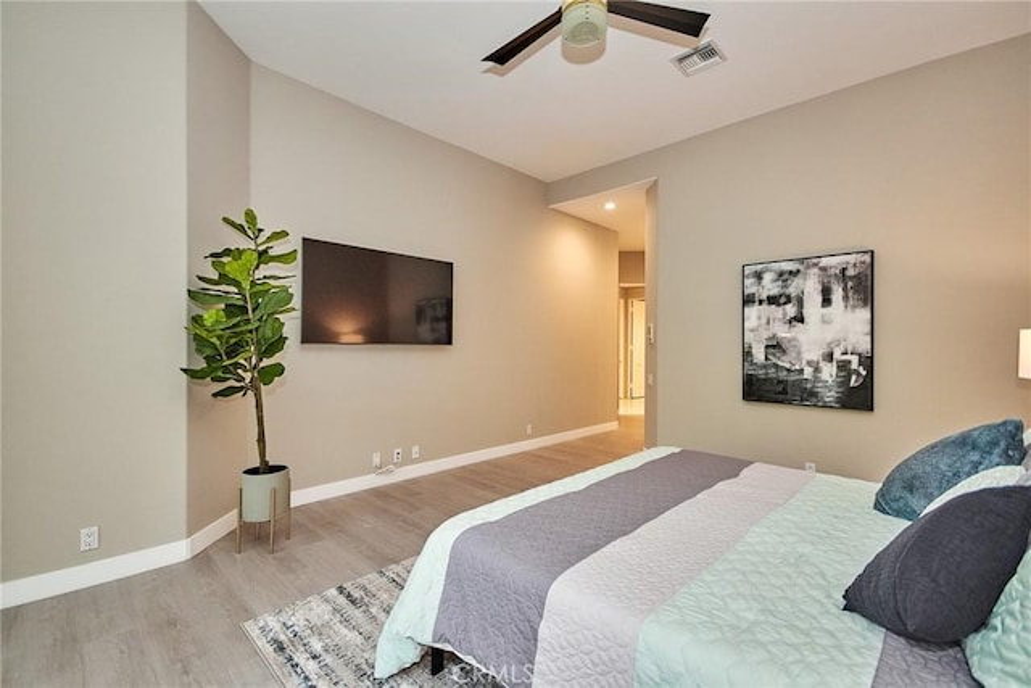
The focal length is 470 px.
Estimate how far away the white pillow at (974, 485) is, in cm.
142.6
